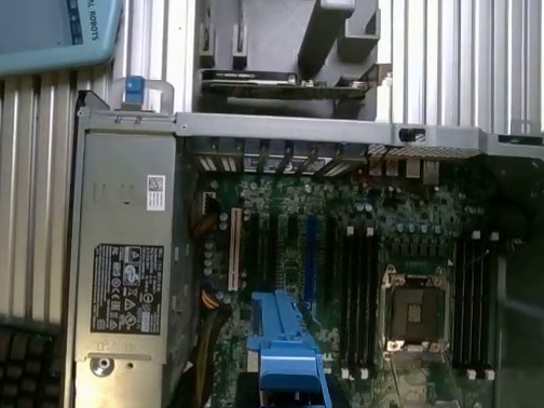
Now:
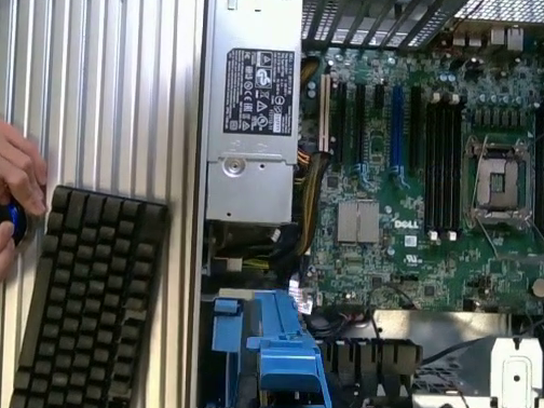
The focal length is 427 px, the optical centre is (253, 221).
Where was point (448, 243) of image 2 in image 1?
[360, 380]
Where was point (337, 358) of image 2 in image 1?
out of view
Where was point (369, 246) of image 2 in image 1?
hidden
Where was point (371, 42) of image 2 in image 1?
[286, 170]
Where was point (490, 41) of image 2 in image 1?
[406, 173]
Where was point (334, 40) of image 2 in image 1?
[246, 168]
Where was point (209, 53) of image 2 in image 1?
[75, 249]
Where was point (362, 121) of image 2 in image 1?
[275, 252]
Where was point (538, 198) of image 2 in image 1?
[456, 329]
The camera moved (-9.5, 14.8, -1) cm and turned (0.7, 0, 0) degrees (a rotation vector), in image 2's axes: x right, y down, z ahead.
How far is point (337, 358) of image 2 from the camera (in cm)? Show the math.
In image 1: out of view, so can't triangulate
Depth by eye ~ 39.6 cm
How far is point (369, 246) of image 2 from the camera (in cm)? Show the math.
In image 1: hidden, so can't triangulate
Depth by eye ~ 46.1 cm
